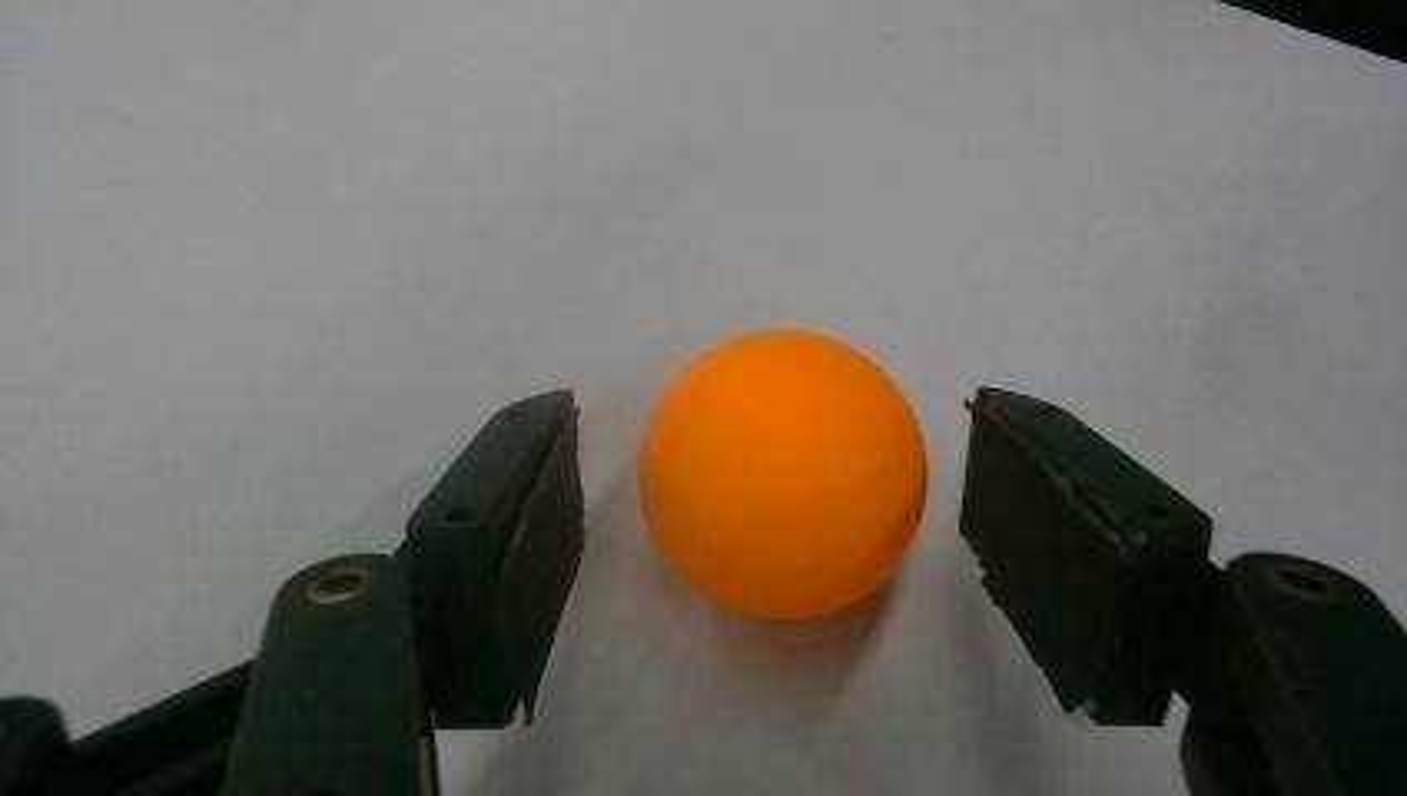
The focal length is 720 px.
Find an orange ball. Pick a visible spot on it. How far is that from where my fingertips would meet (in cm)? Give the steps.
Where the fingertips would meet: pixel (769, 439), depth ≈ 11.2 cm
Orange ball: pixel (784, 459), depth ≈ 8.5 cm
Forward = object depth − fingertip depth = 8.5 − 11.2 = -2.7 cm
Right of the fingertips ≈ -0.1 cm
Down from the fingertips ≈ 0.1 cm
Straight-line distance = √(forward² + right² + down²) = √((-2.7)² + (-0.1)² + 0.1²) = 2.7 cm
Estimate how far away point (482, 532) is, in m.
0.07
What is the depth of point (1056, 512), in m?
0.07
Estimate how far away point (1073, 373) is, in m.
0.14
